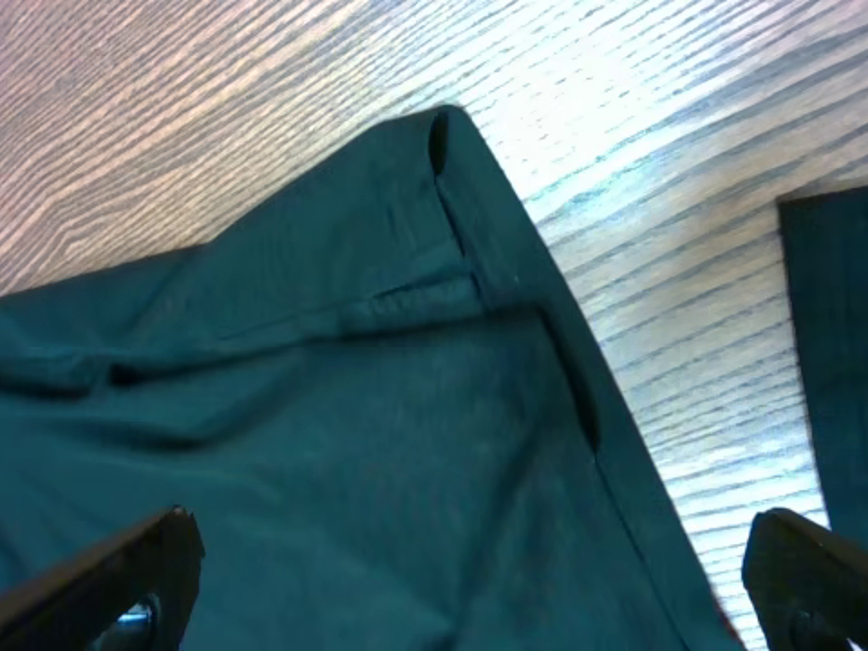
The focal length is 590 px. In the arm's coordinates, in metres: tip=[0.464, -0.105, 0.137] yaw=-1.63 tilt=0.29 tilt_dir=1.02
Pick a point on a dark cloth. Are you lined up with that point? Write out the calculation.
Dark cloth: pixel (326, 378)
Where the gripper would land: (568, 313)
Error right in the image ≈ -0.105 m
Error up in the image ≈ -0.038 m
Image right, in the arm's axes = (cos(yaw), sin(yaw)) = (cos(-1.63), sin(-1.63)) = (-0.059, -0.998)
Image up, in the arm's axes = (-sin(yaw), cos(yaw)) = (0.998, -0.059)
Move = error right × image right + error up × image up = -0.105 × (-0.059, -0.998) + (-0.038) × (0.998, -0.059) = (-0.032, 0.107) m
Goal = tip + move = (0.464, -0.105) + (-0.032, 0.107) = (0.432, 0.002) m
Distance to move = √((-0.032)² + 0.107²) = 0.112 m
Lined up (within 0.02 m)? 0.112 ≥ 0.02, so no
